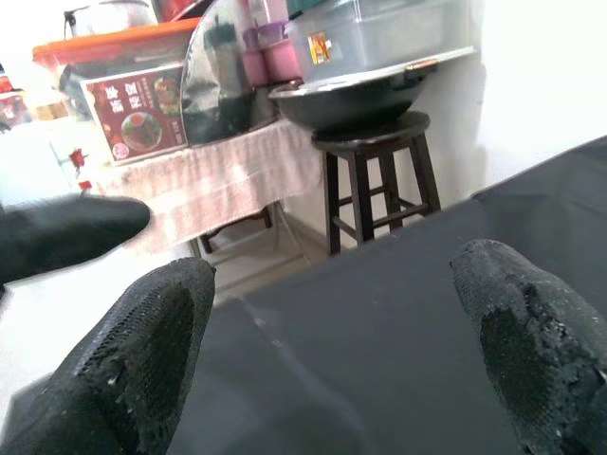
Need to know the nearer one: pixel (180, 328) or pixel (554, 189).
Pixel (180, 328)
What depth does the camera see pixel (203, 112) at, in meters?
About 0.955 metres
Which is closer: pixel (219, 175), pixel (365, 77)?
Pixel (365, 77)
